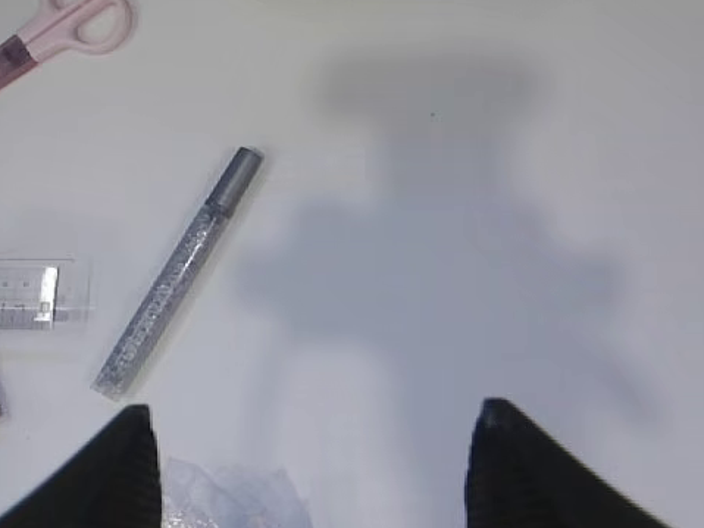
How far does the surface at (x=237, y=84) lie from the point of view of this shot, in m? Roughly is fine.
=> It's roughly 0.35 metres from the lens.
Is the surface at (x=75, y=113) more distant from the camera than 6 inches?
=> yes
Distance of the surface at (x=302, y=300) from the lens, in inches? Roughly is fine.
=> 13 inches.
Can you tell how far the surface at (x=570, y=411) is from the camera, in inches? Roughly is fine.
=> Close to 12 inches.
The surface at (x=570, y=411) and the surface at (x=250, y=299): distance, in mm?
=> Roughly 147 millimetres.
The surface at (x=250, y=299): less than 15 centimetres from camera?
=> no
